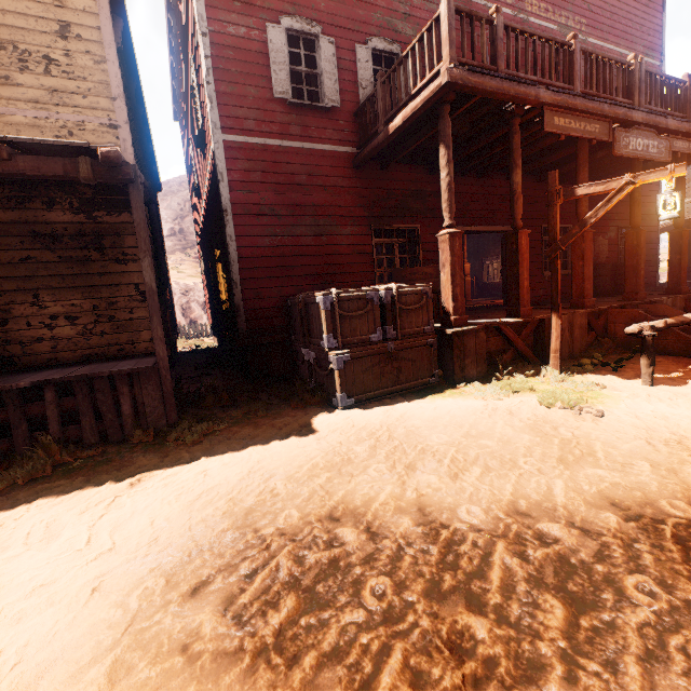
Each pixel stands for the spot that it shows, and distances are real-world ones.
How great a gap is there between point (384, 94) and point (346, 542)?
25.3ft

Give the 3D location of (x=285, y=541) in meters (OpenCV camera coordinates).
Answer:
(-0.43, 1.39, 2.46)

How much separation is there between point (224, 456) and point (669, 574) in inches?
150

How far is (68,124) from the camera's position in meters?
5.71

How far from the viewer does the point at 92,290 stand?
6.04 meters

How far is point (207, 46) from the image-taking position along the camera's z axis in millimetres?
6531

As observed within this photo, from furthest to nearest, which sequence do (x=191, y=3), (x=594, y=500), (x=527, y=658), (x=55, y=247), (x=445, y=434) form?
1. (x=191, y=3)
2. (x=55, y=247)
3. (x=445, y=434)
4. (x=594, y=500)
5. (x=527, y=658)

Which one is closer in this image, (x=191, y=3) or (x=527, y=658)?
(x=527, y=658)

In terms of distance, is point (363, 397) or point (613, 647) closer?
point (613, 647)

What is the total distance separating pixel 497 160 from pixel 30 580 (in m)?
10.8

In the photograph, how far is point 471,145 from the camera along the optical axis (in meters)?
7.50

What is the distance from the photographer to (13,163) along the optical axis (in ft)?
12.9

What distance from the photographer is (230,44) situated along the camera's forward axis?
671 cm

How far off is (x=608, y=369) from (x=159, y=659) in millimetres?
7230

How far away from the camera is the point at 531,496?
2.72 m

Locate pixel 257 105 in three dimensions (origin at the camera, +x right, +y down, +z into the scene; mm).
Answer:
(-1784, -4870, 7004)

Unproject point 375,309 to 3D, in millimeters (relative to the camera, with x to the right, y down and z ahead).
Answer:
(475, -578, 5523)

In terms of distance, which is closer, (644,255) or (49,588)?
(49,588)

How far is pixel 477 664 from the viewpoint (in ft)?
5.08

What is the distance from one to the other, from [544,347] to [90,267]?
8.54 m

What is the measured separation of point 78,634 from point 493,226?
10844mm

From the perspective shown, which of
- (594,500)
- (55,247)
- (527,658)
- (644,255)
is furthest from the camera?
(644,255)

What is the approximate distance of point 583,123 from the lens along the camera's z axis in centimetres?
632
